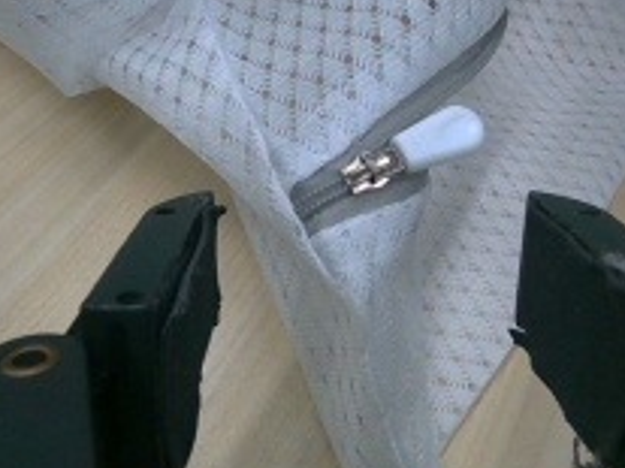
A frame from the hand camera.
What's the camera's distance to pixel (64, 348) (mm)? 65
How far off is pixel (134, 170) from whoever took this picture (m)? 0.179
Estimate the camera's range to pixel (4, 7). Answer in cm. 15.9
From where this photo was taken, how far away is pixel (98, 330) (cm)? 6.7
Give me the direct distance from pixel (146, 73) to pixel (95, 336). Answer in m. 0.093
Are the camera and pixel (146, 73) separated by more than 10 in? no
